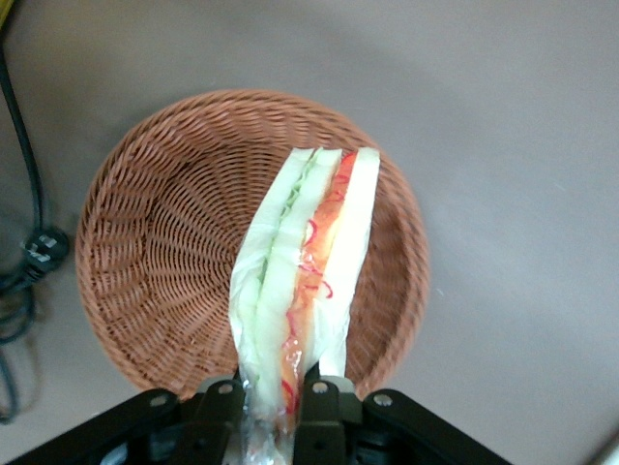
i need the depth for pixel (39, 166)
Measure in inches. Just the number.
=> 14.1
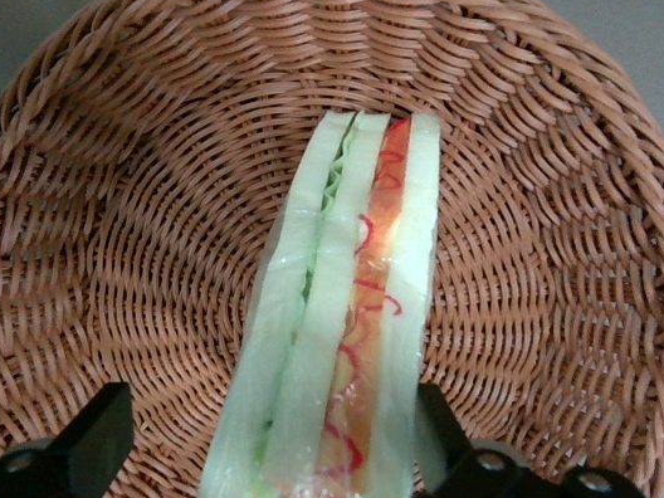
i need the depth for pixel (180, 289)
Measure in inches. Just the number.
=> 8.9
